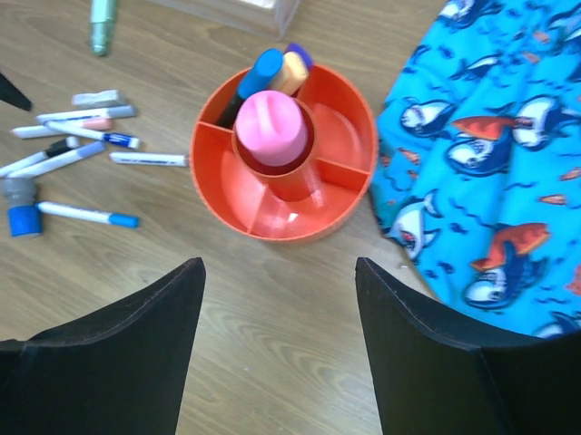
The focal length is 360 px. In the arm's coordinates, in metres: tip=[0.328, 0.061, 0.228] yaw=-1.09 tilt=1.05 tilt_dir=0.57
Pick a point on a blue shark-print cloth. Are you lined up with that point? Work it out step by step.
Blue shark-print cloth: at (477, 181)
Going straight down, the gripper lands at: (316, 274)
Error right in the image: about 0.148 m
Error up in the image: about 0.080 m
Image right, in the arm's axes = (cos(yaw), sin(yaw)) = (cos(-1.09), sin(-1.09)) = (0.462, -0.887)
Image up, in the arm's axes = (-sin(yaw), cos(yaw)) = (0.887, 0.462)
Move = error right * image right + error up * image up = 0.148 * (0.462, -0.887) + 0.080 * (0.887, 0.462) = (0.139, -0.094) m
Target = tip + move = (0.328, 0.061) + (0.139, -0.094) = (0.467, -0.033) m
Distance to move = sqrt(0.139^2 + (-0.094)^2) = 0.168 m
Lined up (within 0.02 m)? 0.168 >= 0.02, so no
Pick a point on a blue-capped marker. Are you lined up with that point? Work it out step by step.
Blue-capped marker: at (267, 67)
Going straight down, the gripper lands at: (316, 274)
Error right in the image: about -0.018 m
Error up in the image: about 0.131 m
Image right, in the arm's axes = (cos(yaw), sin(yaw)) = (cos(-1.09), sin(-1.09)) = (0.462, -0.887)
Image up, in the arm's axes = (-sin(yaw), cos(yaw)) = (0.887, 0.462)
Move = error right * image right + error up * image up = -0.018 * (0.462, -0.887) + 0.131 * (0.887, 0.462) = (0.108, 0.076) m
Target = tip + move = (0.328, 0.061) + (0.108, 0.076) = (0.436, 0.137) m
Distance to move = sqrt(0.108^2 + 0.076^2) = 0.132 m
Lined up (within 0.02 m)? 0.132 >= 0.02, so no
